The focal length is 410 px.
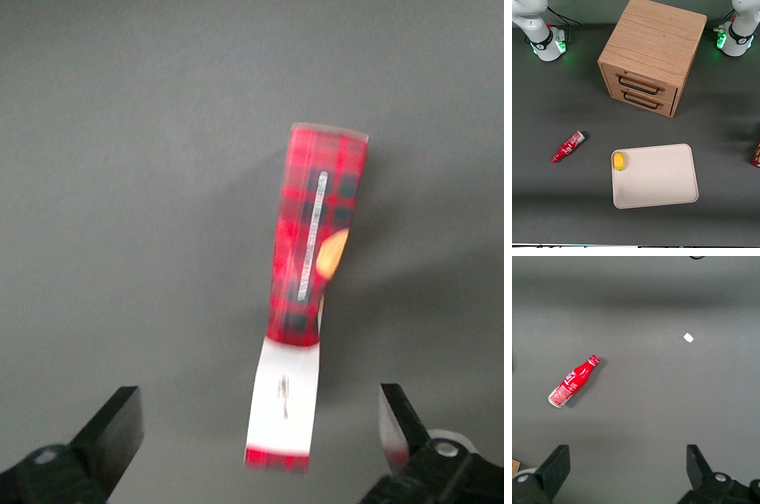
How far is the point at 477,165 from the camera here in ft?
0.945

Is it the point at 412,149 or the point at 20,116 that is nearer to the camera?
the point at 412,149

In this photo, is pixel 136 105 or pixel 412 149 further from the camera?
pixel 136 105

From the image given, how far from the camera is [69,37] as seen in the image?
1.017ft

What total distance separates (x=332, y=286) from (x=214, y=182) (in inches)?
4.83

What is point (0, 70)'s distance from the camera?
322mm

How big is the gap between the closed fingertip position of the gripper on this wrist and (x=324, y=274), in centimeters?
8.0

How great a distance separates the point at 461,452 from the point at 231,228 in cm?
24.6

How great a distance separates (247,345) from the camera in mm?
341

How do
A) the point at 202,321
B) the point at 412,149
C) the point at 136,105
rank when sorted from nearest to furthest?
1. the point at 412,149
2. the point at 136,105
3. the point at 202,321

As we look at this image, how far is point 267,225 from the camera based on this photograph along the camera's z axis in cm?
31.8

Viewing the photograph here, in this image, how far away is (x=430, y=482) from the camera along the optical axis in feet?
0.283

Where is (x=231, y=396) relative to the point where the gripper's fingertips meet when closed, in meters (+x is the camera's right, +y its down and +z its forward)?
(-0.019, 0.070, 0.189)

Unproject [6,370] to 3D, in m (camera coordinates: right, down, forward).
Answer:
(-0.216, 0.104, 0.375)

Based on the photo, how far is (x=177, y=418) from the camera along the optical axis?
14.29 inches

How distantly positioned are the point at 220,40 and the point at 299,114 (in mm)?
77

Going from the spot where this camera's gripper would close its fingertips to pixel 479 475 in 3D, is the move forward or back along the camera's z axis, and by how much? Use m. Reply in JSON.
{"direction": "back", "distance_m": 0.069}

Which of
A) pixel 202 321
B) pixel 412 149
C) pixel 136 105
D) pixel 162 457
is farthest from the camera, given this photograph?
pixel 162 457

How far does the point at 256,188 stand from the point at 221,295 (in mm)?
91

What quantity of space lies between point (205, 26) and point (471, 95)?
0.647 ft

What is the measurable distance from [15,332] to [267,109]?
0.284 metres

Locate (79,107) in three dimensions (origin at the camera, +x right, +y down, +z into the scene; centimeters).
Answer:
(-12.9, -10.9, 31.9)

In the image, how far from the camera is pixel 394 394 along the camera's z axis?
0.426 feet

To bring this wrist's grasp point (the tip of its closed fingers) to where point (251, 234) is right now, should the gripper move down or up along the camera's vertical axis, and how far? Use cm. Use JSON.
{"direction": "up", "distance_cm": 6.9}

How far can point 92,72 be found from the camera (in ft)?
1.025

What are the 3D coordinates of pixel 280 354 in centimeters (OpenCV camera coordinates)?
(1.7, 6.0, 23.6)
